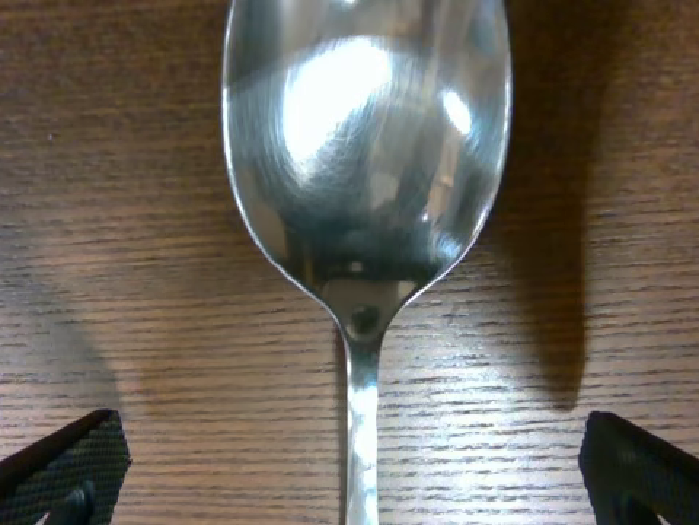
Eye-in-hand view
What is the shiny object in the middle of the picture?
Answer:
A metal spoon
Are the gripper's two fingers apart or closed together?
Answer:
Apart
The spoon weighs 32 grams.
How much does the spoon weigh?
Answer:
The spoon weighs 32 grams.
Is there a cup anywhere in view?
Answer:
No, there is no cup in view.
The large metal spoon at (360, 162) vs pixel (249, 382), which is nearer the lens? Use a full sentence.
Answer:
When the large metal spoon at (360, 162) and pixel (249, 382) are compared by distance to the camera, the closer is the large metal spoon at (360, 162).
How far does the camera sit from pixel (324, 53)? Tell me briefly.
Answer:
Pixel (324, 53) has a depth from the camera of 2.6 inches.
